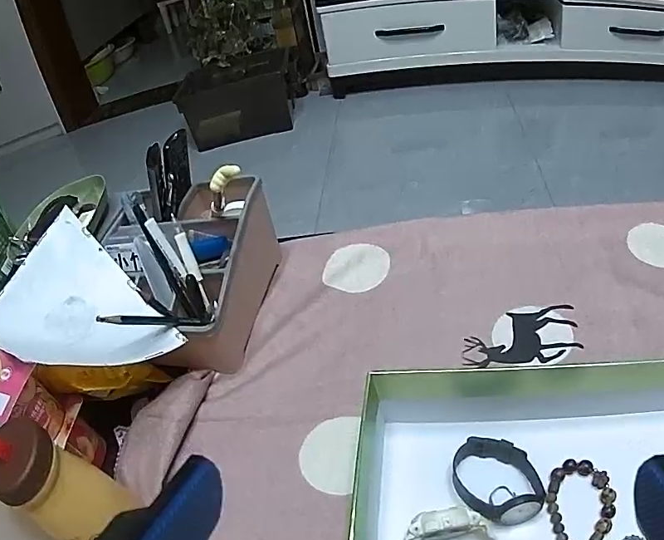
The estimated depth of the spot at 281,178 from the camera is 153 centimeters.
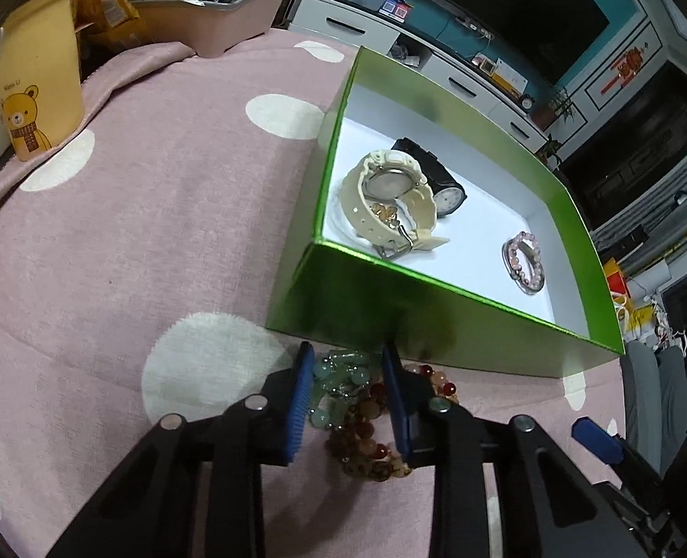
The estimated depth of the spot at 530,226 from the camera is 29 centimeters.
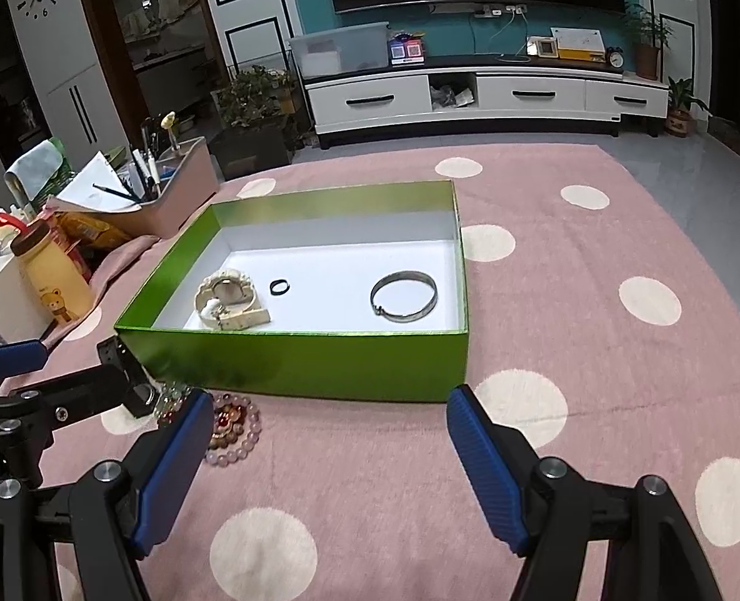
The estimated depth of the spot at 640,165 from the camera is 143 centimeters.
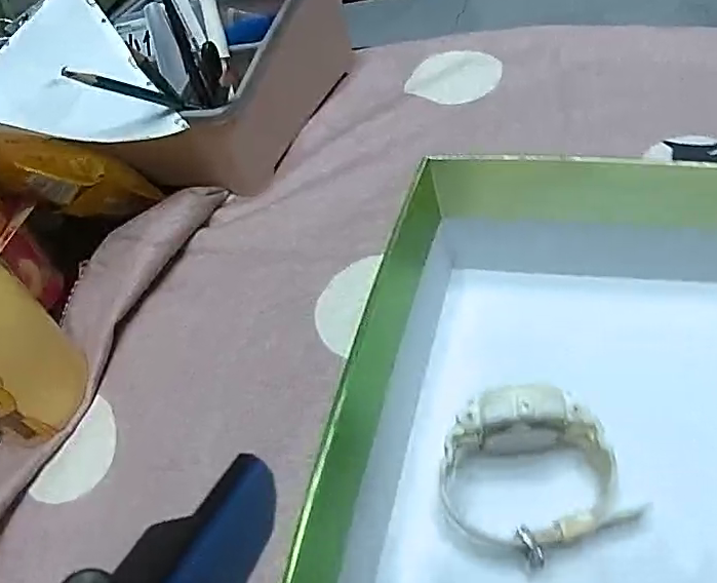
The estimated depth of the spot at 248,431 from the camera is 29 centimeters.
